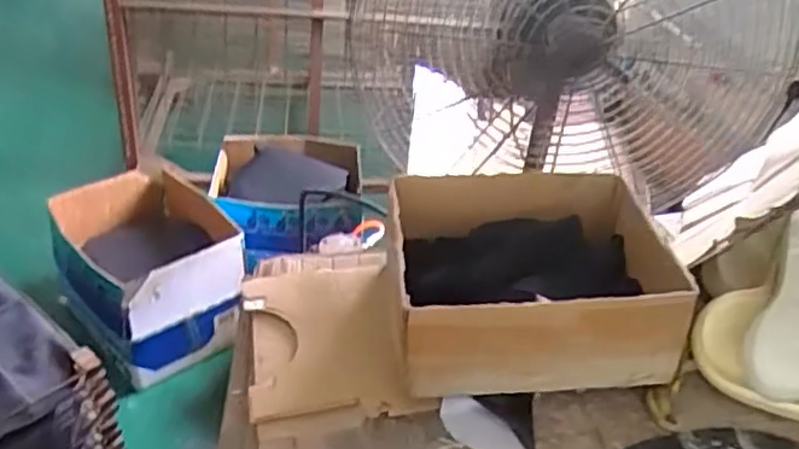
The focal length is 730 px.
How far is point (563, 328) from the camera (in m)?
0.84
